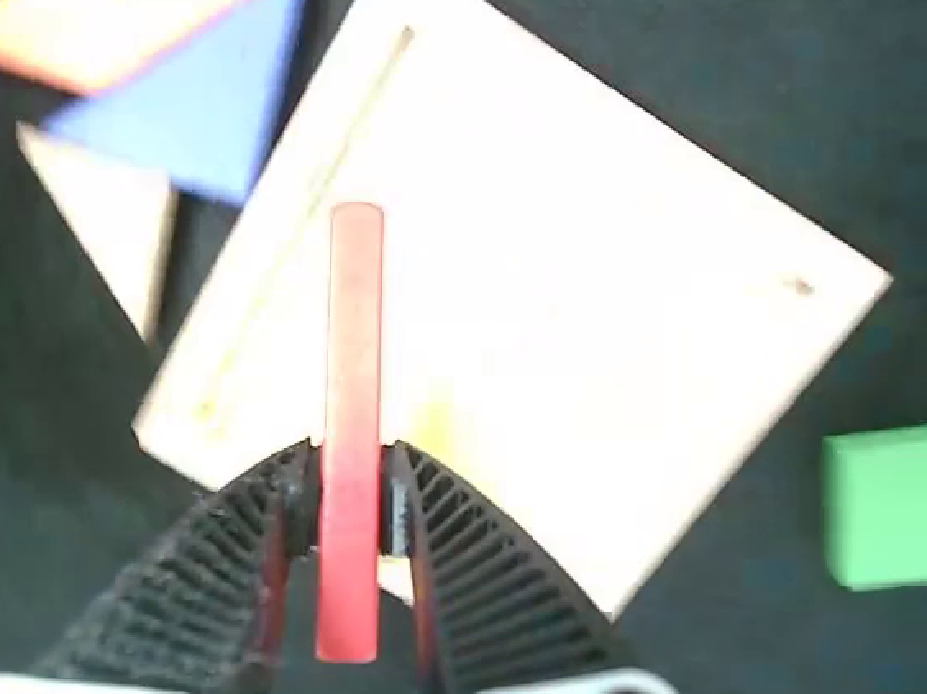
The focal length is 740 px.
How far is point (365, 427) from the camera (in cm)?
12.0
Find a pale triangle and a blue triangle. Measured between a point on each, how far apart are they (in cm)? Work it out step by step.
Pale triangle: pixel (114, 219), depth ≈ 16.5 cm
Blue triangle: pixel (191, 105), depth ≈ 15.6 cm
Gap across the image ≈ 2.9 cm
Depth gap = 16.5 − 15.6 = 0.9 cm
Total distance = √(gap across the image² + depth gap²) = √(2.9² + 0.9²) = 3.0 cm
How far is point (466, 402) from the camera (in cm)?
17.7
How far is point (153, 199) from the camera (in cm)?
16.3
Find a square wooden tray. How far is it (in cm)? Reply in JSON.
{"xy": [566, 309], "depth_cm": 16.9}
